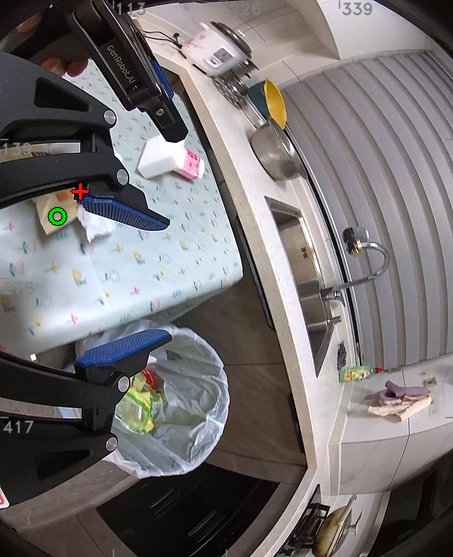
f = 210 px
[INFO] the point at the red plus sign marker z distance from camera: 6.1 centimeters
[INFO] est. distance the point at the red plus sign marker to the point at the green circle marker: 16.8 centimeters
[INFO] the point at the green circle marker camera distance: 17.4 centimeters
